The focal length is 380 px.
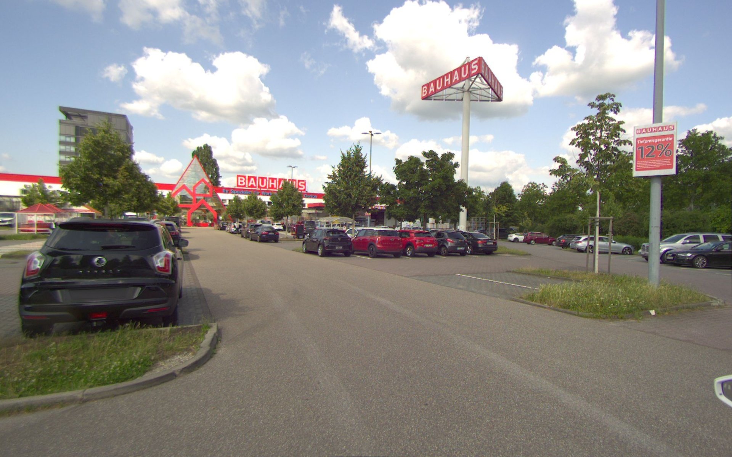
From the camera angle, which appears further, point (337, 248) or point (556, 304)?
point (337, 248)

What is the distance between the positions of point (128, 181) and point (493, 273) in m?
17.2

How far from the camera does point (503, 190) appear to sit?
67.9 metres

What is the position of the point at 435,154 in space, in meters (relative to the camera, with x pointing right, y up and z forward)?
(4.75, 5.26, 26.52)

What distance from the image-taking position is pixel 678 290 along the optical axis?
8.66m

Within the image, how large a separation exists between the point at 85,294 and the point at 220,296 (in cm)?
316

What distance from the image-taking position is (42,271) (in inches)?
179

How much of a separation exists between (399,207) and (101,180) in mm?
17219

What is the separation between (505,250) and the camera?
2501 centimetres

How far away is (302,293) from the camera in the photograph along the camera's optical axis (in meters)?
8.03

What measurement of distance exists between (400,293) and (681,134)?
177ft

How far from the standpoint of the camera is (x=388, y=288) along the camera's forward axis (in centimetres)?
886

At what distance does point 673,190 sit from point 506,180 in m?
27.3

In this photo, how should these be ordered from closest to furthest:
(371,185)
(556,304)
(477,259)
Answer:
(556,304)
(477,259)
(371,185)

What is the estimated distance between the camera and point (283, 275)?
10.9 meters

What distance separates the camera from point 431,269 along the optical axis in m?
13.5

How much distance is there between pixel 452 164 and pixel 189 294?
22241mm

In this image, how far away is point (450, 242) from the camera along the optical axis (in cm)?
2203

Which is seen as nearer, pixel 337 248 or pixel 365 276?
pixel 365 276

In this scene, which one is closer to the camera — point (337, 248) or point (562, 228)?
point (337, 248)

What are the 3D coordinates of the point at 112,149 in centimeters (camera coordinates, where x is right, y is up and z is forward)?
(-1248, 383, 1826)

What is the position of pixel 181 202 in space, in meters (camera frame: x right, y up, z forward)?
(-38.96, 5.70, 78.07)

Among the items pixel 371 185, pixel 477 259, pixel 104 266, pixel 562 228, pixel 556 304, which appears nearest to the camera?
pixel 104 266
